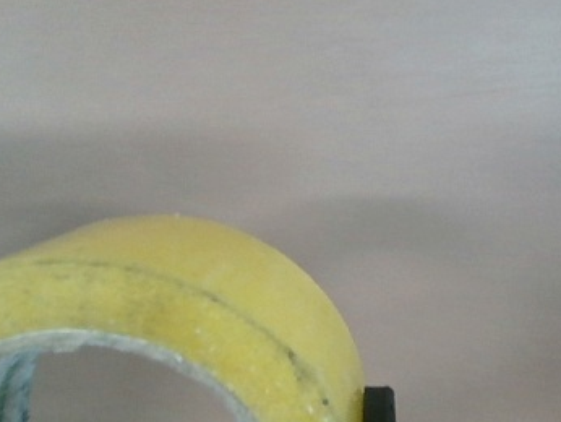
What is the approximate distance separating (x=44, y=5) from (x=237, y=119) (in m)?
0.081

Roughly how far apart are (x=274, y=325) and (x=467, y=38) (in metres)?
0.171

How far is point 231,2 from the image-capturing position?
9.57 inches

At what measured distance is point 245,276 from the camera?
0.135m

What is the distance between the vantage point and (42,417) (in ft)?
0.883

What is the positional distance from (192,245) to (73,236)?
29 millimetres

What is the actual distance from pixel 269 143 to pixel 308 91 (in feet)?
0.085

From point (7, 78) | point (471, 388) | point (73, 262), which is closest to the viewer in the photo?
point (73, 262)

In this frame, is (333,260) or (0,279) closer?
(0,279)

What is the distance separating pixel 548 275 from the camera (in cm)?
26.4

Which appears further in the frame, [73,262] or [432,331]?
[432,331]

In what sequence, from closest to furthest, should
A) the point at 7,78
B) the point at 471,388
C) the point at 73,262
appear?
the point at 73,262 < the point at 7,78 < the point at 471,388

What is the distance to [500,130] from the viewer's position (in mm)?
253

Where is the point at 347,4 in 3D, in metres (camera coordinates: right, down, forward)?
(0.027, -0.081, 0.243)

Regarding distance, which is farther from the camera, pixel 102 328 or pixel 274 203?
pixel 274 203

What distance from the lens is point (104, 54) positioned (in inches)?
9.70

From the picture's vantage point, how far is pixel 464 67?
0.814 feet

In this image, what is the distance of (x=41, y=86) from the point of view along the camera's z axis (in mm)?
248

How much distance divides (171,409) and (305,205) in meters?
0.101

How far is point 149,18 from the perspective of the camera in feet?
0.801

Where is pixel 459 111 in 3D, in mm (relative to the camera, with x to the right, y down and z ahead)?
(74, -41, 251)

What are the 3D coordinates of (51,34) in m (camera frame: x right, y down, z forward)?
(-0.085, -0.066, 0.245)

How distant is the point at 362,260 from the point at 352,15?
10.0 centimetres
